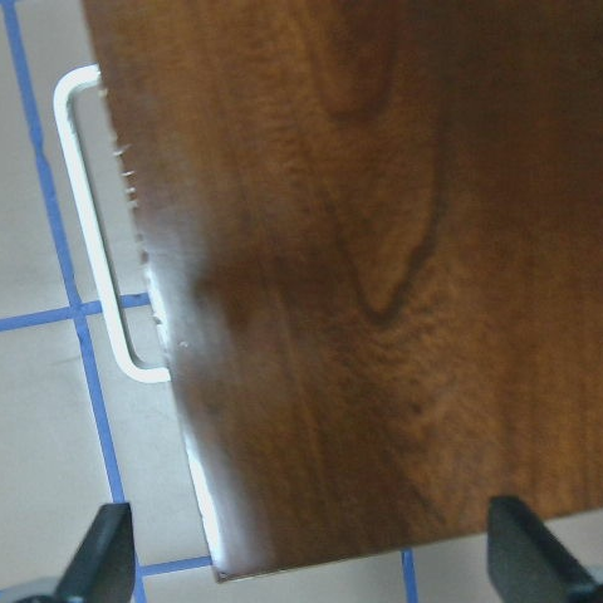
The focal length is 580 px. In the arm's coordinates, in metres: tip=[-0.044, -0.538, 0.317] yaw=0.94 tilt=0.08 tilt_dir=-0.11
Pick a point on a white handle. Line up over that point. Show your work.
White handle: pixel (72, 88)
Spot straight below the gripper: (278, 386)
Error right in the picture ≈ -0.108 m
Error up in the picture ≈ 0.146 m
Picture right, in the arm's axes = (cos(yaw), sin(yaw)) = (cos(0.94), sin(0.94)) = (0.590, 0.808)
Picture up, in the arm's axes = (-sin(yaw), cos(yaw)) = (-0.808, 0.590)
Move = error right × picture right + error up × picture up = -0.108 × (0.590, 0.808) + 0.146 × (-0.808, 0.590) = (-0.182, -0.001) m
Goal = tip + move = (-0.044, -0.538) + (-0.182, -0.001) = (-0.226, -0.539) m
Distance to move = √((-0.182)² + (-0.001)²) = 0.182 m
Lined up before moving (within 0.02 m)? 0.182 ≥ 0.02, so no
